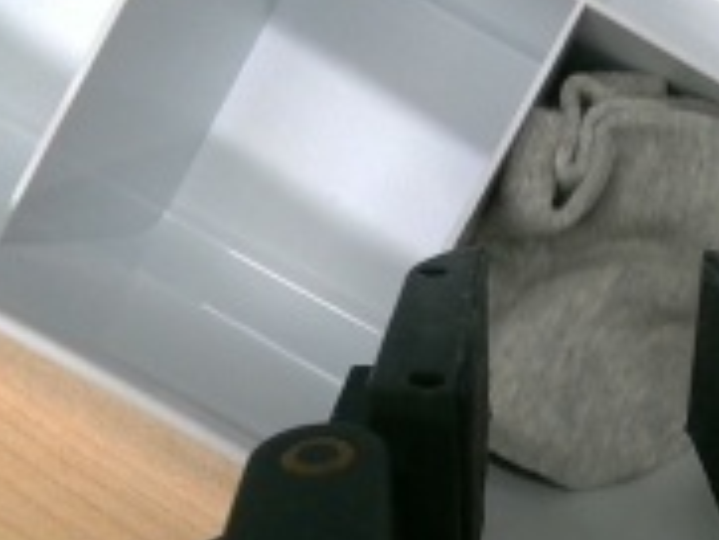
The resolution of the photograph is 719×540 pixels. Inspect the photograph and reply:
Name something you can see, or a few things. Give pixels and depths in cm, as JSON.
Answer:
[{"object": "rolled grey sock", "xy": [637, 216], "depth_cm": 14.4}]

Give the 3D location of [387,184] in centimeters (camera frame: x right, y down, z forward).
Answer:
(0.7, -1.8, 18.9)

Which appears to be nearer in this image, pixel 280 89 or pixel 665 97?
pixel 665 97

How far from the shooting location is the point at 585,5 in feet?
0.422

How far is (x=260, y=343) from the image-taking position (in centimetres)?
17.0

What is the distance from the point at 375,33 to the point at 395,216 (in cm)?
3.9

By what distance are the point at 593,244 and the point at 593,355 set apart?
20 millimetres

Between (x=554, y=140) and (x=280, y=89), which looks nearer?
(x=554, y=140)

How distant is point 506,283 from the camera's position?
157 mm

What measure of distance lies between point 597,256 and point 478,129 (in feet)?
0.160

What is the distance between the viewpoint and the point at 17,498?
0.682ft

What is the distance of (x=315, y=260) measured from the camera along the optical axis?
19.2cm

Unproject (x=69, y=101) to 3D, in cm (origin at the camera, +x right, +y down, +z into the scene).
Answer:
(-4.3, -2.6, 14.3)

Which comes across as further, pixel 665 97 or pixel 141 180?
pixel 141 180

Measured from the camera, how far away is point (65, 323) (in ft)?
0.416

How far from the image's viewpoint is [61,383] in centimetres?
20.5

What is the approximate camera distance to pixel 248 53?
0.192 meters

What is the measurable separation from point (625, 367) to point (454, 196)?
0.188 feet
